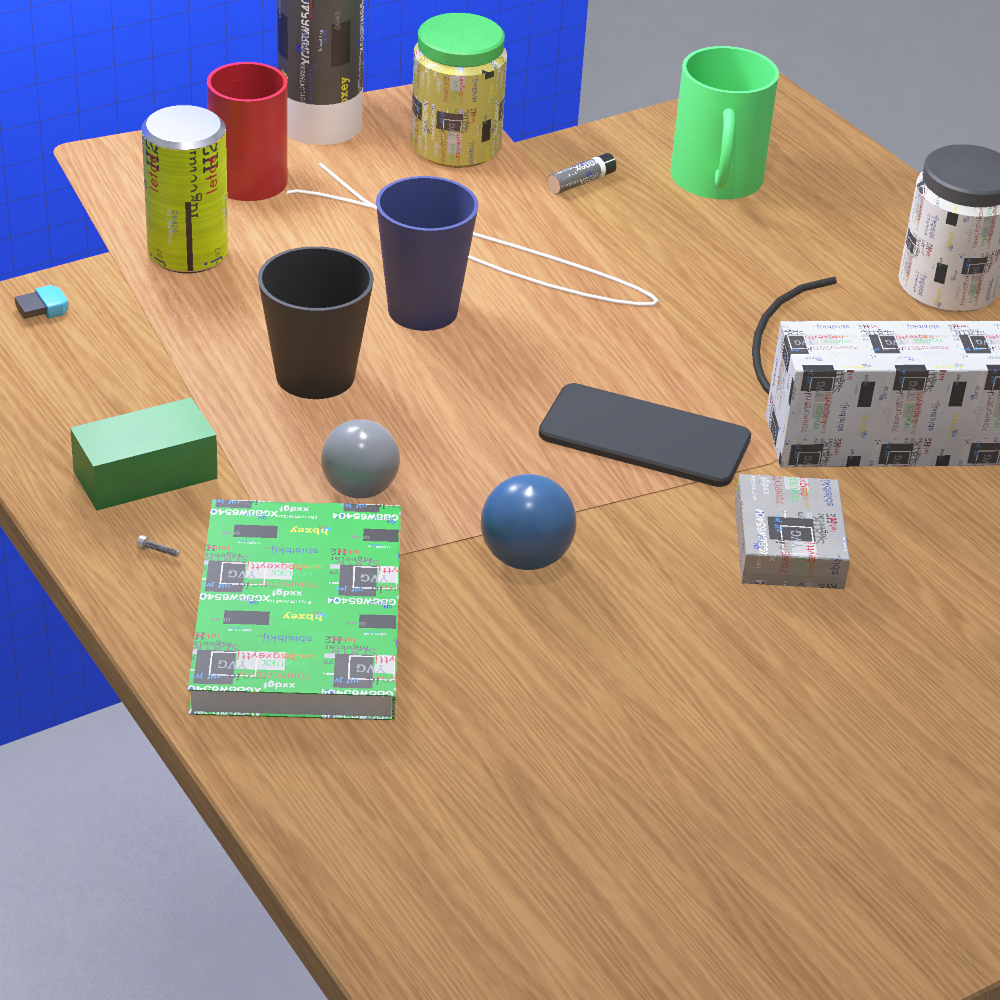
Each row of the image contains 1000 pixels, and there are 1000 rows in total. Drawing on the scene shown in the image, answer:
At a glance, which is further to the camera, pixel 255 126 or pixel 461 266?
pixel 255 126

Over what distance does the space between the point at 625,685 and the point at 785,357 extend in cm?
31.2

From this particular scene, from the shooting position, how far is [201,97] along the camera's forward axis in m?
2.287

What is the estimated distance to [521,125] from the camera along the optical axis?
2536 millimetres

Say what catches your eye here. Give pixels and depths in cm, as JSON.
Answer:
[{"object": "box", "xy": [791, 531], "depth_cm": 163.1}, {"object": "block", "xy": [144, 453], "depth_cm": 164.0}]

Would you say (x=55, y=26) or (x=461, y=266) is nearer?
(x=461, y=266)

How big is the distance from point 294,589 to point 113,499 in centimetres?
17.4

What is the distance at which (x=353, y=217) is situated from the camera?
77.54 inches

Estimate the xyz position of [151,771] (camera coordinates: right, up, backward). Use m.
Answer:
(-0.394, -0.307, -2.627)

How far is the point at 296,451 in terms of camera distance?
171.5cm

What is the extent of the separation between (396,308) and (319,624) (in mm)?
385

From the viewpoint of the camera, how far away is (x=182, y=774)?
1.472 meters

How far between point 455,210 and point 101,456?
374mm

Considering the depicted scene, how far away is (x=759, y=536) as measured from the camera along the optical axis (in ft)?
5.331

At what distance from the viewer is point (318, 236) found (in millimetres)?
1944

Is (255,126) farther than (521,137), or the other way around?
(521,137)

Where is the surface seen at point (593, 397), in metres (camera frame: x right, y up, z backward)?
(0.071, 0.078, -1.774)

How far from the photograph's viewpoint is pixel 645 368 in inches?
71.70
